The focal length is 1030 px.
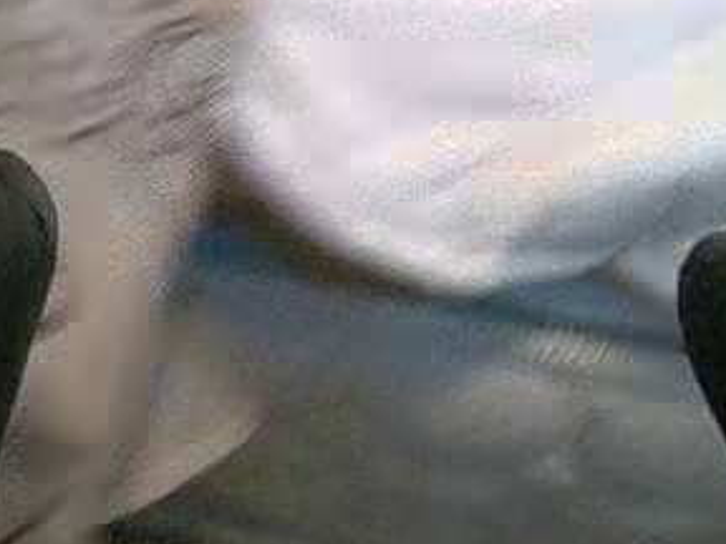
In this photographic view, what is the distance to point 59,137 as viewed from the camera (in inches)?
6.60

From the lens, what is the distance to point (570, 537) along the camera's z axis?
431 mm

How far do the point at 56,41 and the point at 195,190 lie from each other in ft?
0.130

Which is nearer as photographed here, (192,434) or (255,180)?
(255,180)

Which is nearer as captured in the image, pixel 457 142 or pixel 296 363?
pixel 457 142

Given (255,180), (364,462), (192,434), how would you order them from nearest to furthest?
1. (255,180)
2. (192,434)
3. (364,462)

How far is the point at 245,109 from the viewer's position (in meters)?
0.226

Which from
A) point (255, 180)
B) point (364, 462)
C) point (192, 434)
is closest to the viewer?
point (255, 180)

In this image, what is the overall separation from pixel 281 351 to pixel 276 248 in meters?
0.058

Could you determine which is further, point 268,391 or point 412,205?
point 268,391

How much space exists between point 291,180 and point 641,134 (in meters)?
0.082

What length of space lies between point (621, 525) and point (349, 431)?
0.119 m

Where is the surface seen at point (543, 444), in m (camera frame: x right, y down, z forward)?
(0.057, 0.054, 0.341)

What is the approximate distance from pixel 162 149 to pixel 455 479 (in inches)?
9.11

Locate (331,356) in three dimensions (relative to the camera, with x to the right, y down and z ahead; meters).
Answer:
(-0.009, 0.024, 0.304)

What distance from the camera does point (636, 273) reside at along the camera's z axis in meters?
0.260

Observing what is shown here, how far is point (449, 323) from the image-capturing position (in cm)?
28.1

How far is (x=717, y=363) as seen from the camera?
0.333 ft

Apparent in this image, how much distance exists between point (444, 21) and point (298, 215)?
0.056 m

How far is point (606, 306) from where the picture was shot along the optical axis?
0.891 feet

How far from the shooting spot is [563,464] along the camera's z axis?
1.168ft

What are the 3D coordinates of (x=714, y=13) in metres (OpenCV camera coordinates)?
(0.082, -0.061, 0.244)

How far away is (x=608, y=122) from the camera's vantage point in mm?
240
